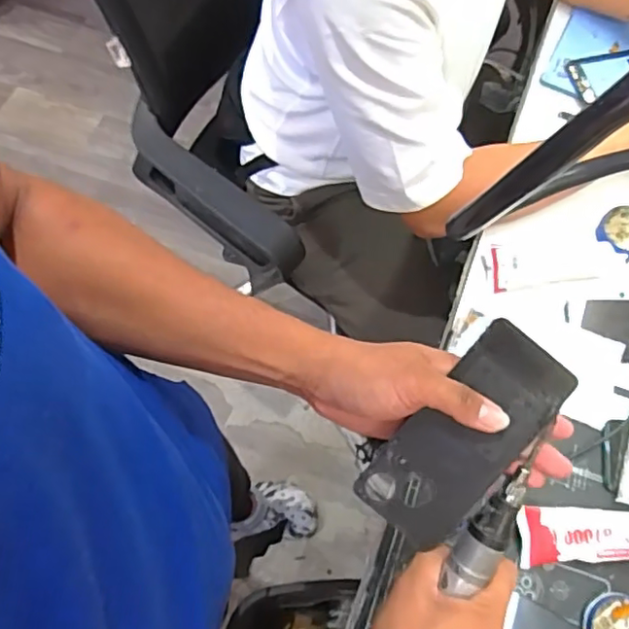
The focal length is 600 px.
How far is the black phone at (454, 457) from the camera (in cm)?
40.9
